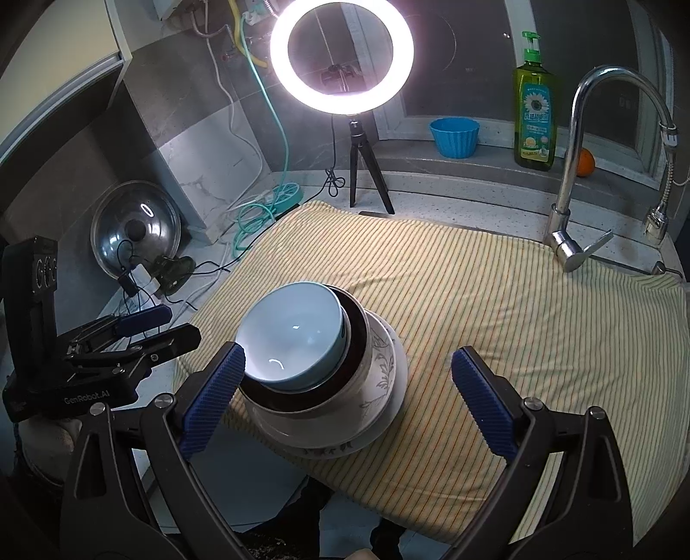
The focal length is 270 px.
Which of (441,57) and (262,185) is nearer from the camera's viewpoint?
(441,57)

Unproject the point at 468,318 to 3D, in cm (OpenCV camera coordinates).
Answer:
(16.9, 5.7, 32.8)

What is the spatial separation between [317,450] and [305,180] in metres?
0.694

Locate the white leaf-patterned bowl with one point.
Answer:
(380, 374)

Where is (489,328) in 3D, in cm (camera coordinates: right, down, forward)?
(19.6, 7.0, 31.2)

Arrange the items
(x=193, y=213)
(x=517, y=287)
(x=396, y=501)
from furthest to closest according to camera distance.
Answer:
(x=193, y=213) → (x=517, y=287) → (x=396, y=501)

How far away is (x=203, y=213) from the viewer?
0.665 m

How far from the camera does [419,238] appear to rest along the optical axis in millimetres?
451

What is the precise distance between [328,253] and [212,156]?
473 mm

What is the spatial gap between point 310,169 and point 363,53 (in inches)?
14.30

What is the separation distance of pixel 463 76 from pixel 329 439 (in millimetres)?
694

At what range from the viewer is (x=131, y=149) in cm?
53.2

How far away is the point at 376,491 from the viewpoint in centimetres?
22.8

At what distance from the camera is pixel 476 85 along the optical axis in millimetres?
419

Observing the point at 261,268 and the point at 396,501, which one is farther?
the point at 261,268

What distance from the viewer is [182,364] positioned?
1.395 ft

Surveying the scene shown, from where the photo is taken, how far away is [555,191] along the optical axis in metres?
0.389

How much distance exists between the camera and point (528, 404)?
6.5 cm
